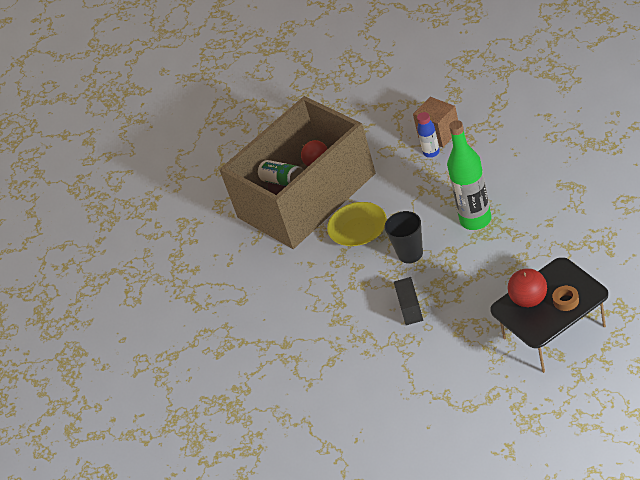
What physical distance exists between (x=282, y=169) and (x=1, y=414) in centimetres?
86.6

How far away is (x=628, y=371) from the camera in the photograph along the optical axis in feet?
9.742

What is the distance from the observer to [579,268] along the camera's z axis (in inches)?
120.04

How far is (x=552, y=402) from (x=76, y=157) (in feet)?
5.082

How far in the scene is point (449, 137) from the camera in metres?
3.560

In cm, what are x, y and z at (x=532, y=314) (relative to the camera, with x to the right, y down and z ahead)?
(44.5, 15.6, 299.2)

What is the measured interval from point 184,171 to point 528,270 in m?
1.101

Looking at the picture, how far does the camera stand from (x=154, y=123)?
3874 mm

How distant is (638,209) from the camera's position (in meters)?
3.270

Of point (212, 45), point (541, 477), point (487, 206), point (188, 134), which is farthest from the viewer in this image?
point (212, 45)

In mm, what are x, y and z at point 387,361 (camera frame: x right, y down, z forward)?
(148, 266, 3130)

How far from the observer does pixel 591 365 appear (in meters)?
3.001

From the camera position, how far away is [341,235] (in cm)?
341.8

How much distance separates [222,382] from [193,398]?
74 mm

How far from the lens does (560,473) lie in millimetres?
2838

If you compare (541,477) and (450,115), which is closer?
(541,477)

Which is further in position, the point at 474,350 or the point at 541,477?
the point at 474,350
